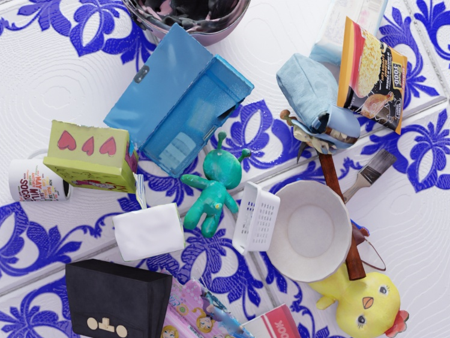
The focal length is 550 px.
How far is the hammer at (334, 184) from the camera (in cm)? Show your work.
Edges: (300, 146), (360, 279)
Real span across the view ~ 27.5 cm
Span in the image = sqrt((360 - 300)**2 + (279 - 146)**2) = 146 px
Depth = focal length * real span / span in the image = 550 * 27.5 / 146 = 103.6 cm
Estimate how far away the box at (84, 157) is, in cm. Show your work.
Edges: (44, 158), (136, 170)
Real span across the view ~ 15.7 cm
Span in the image = sqrt((136 - 44)**2 + (170 - 158)**2) = 93 px
Depth = focal length * real span / span in the image = 550 * 15.7 / 93 = 92.8 cm
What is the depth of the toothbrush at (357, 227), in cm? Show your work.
Edges: (317, 182), (360, 240)
Real span across the view ~ 14.1 cm
Span in the image = sqrt((360 - 317)**2 + (240 - 182)**2) = 72 px
Depth = focal length * real span / span in the image = 550 * 14.1 / 72 = 107.7 cm
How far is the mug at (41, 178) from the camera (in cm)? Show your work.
Edges: (9, 186), (71, 186)
Real span across the view ~ 11.3 cm
Span in the image = 71 - 9 = 62 px
Depth = focal length * real span / span in the image = 550 * 11.3 / 62 = 100.2 cm
